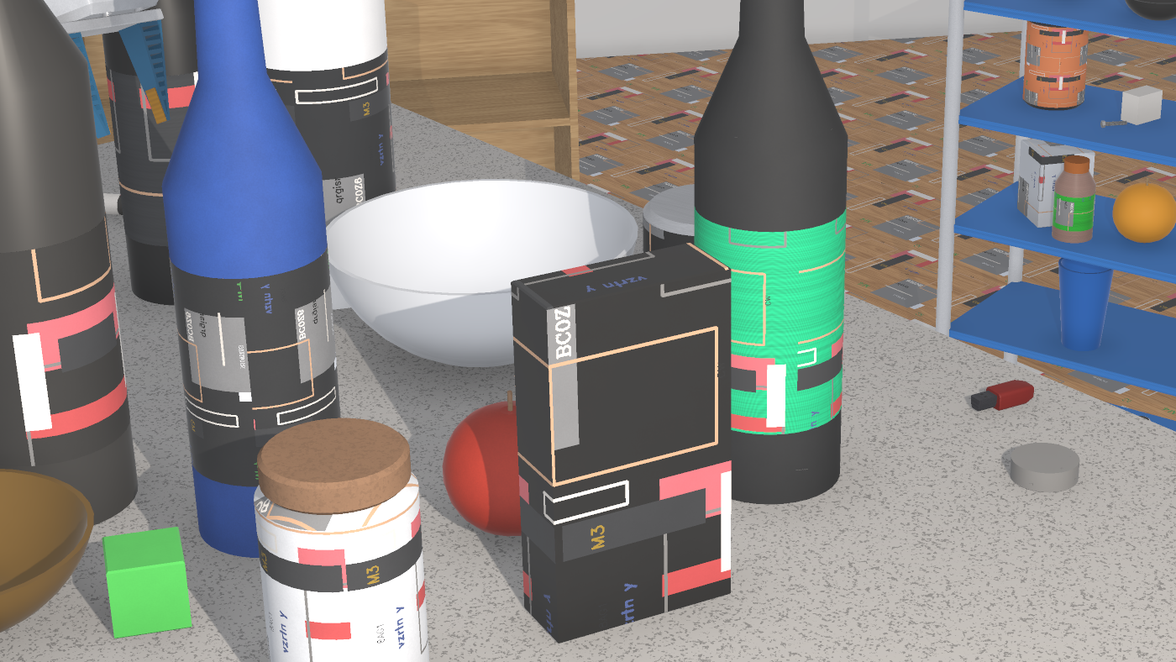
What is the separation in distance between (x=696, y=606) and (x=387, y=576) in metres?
0.181

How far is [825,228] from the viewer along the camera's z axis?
1.097 m

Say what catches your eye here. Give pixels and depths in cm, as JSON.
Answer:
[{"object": "bowl", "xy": [465, 258], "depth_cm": 140.2}, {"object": "cube", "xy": [146, 582], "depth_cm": 103.5}]

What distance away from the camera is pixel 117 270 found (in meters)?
1.463

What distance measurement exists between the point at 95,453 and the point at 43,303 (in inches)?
3.49

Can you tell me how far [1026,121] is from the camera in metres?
2.678

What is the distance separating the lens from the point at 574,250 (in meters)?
1.383

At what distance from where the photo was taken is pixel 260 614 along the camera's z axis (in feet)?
3.480

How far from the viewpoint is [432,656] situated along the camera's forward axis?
3.356ft

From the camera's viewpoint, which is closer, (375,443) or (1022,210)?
(375,443)

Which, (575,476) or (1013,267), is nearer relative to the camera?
(575,476)

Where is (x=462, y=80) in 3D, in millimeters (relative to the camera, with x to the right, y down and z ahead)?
(-184, -367, 3275)

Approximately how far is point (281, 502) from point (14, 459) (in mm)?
248

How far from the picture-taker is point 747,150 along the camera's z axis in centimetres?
107.5

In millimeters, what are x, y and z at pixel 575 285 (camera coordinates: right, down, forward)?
(-5, -20, 984)

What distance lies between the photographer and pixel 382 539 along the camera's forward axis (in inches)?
36.77

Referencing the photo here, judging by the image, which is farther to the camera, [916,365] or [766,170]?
[916,365]

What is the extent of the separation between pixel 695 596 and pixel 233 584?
0.739ft
